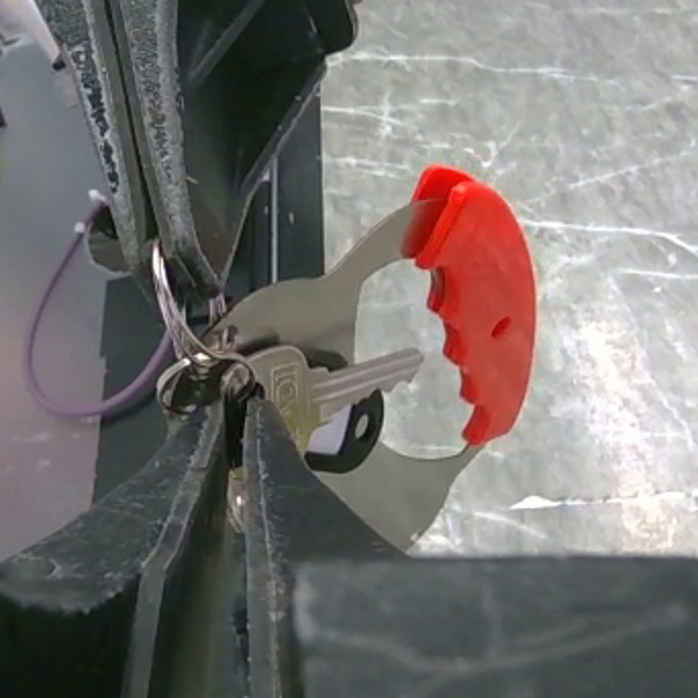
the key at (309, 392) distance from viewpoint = 6 inches.
